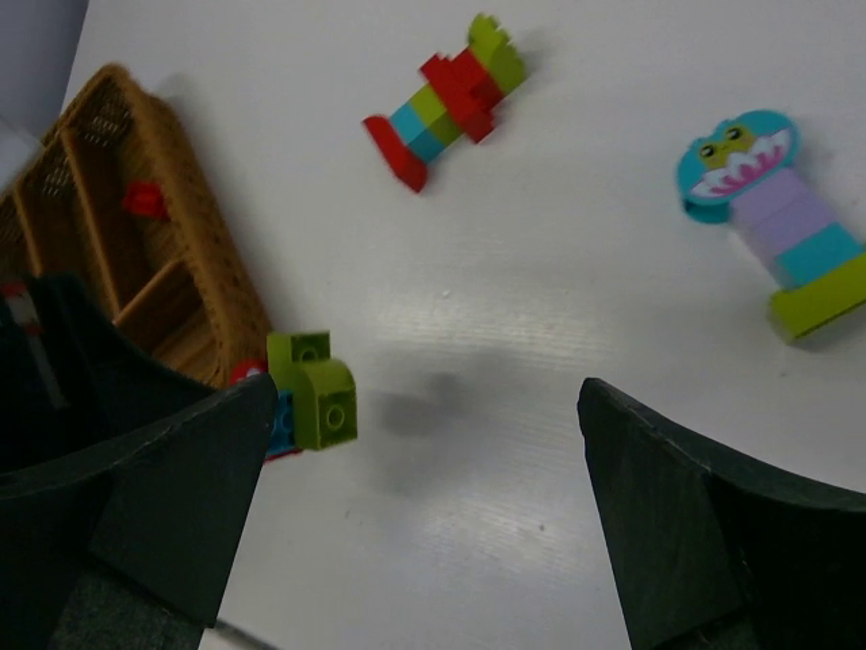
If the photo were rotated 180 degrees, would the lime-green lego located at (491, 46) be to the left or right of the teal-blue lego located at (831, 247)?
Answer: right
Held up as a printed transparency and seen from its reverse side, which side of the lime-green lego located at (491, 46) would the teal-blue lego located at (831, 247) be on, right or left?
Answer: left
